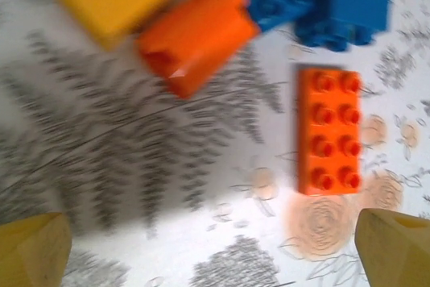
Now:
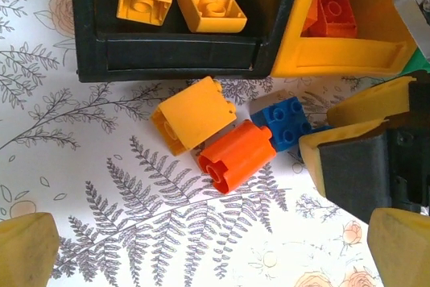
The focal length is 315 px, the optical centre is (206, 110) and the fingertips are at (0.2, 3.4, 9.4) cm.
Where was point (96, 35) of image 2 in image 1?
out of view
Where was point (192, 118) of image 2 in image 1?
out of view
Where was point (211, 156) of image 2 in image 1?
[154, 43]
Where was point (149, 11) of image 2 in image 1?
out of view
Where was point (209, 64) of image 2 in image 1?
out of view
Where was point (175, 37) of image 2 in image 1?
out of view
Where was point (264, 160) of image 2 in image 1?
[240, 41]
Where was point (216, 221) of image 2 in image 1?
[180, 138]
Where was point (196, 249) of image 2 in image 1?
[157, 178]
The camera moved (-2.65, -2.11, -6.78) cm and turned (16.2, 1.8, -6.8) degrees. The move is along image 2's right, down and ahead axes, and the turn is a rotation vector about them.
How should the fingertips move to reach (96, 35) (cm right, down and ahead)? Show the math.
In image 1: out of view, so can't triangulate
Depth by eye ~ 15.9 cm
Right of the camera = (x - centre x) * depth / focal length = (96 - 206) * 15.9 / 315 = -5.6 cm
Down from the camera = (y - centre y) * depth / focal length = (35 - 110) * 15.9 / 315 = -3.8 cm
From the fingertips = (right, down, depth) - fingertips = (-5.6, -3.8, 15.9) - (0.2, 3.4, 9.4) = (-5.8, -7.2, 6.5) cm
Between the fingers? no
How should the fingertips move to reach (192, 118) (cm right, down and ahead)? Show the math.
In image 1: out of view, so can't triangulate
Depth by eye ~ 18.4 cm
Right of the camera = (x - centre x) * depth / focal length = (192 - 206) * 18.4 / 315 = -0.8 cm
Down from the camera = (y - centre y) * depth / focal length = (118 - 110) * 18.4 / 315 = 0.5 cm
From the fingertips = (right, down, depth) - fingertips = (-0.8, 0.5, 18.4) - (0.2, 3.4, 9.4) = (-1.0, -2.9, 9.0) cm
Between the fingers? no
